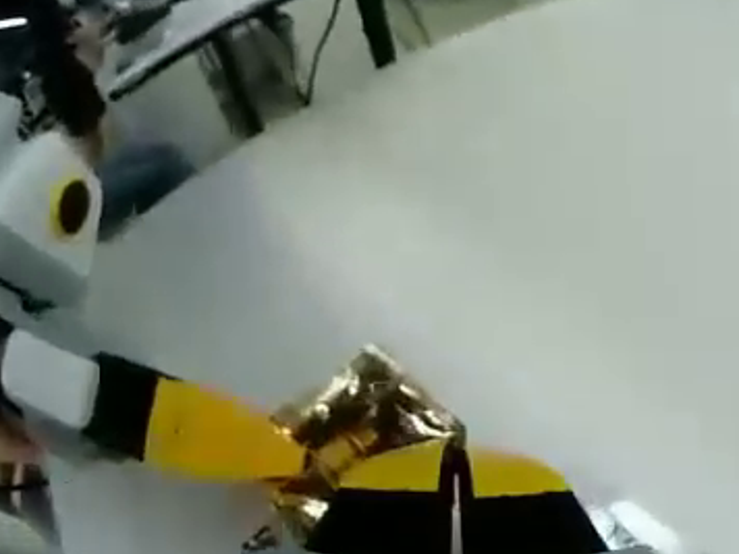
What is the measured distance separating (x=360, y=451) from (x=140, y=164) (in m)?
1.42

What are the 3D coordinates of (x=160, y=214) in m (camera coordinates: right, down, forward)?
(-0.195, -0.053, 0.372)

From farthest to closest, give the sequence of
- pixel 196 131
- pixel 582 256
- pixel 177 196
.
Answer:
pixel 196 131 → pixel 177 196 → pixel 582 256

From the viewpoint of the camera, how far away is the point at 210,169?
15.64 inches

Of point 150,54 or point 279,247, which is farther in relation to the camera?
point 150,54

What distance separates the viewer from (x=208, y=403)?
120 mm

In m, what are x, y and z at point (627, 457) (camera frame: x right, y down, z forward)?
(0.092, 0.070, 0.133)

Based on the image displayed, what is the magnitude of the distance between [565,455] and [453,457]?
67 millimetres

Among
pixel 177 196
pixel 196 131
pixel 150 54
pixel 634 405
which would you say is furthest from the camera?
pixel 196 131

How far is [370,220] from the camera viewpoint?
26.8cm

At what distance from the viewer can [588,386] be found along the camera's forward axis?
0.517 ft

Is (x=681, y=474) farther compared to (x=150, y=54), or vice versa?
(x=150, y=54)

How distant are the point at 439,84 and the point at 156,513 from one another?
39.2 centimetres

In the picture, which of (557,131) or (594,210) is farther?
(557,131)

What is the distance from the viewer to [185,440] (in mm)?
111

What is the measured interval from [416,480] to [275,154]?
0.33 meters

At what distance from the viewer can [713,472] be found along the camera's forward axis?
114 mm

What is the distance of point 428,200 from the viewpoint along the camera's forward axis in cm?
26.5

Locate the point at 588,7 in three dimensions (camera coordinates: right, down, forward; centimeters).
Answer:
(27.0, -35.6, 44.2)

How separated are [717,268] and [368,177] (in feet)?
0.74

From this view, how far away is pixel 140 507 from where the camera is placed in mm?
184

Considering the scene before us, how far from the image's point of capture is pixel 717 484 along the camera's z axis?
0.11m

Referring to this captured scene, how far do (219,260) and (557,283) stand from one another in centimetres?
21.7
